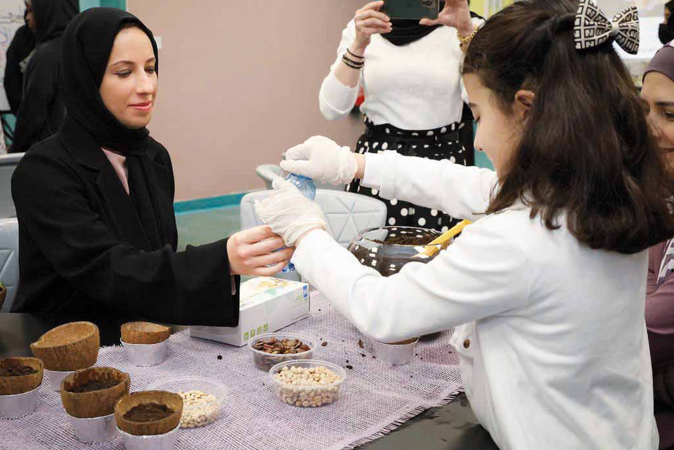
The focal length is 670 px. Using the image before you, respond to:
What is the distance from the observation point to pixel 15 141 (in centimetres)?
342

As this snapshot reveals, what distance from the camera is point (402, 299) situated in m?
0.97

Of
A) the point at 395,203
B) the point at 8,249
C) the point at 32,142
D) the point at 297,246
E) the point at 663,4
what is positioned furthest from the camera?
the point at 663,4

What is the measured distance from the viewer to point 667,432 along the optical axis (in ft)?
4.25

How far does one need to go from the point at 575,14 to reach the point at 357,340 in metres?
0.73

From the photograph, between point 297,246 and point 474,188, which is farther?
point 474,188

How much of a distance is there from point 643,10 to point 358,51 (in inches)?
143

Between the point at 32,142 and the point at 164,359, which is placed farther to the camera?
the point at 32,142

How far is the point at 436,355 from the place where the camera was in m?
1.32

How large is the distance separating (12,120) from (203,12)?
6.14 ft

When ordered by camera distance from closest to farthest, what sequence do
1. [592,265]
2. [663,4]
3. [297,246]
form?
[592,265] → [297,246] → [663,4]

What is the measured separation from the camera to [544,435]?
92 centimetres

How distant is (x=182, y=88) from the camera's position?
5578mm

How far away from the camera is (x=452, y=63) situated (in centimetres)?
241

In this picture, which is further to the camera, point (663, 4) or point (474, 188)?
point (663, 4)

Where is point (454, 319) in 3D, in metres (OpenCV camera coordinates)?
(0.17, 0.13, 0.95)

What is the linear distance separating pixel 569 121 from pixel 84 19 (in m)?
1.24

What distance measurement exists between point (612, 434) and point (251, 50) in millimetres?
5641

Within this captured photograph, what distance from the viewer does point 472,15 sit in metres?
2.57

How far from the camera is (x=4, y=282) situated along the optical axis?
1.85 m

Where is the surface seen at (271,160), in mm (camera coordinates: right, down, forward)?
(-653, -642, 6633)

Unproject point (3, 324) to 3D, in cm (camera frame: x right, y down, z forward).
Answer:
(-71, 21, 141)

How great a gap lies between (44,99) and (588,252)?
9.89 ft
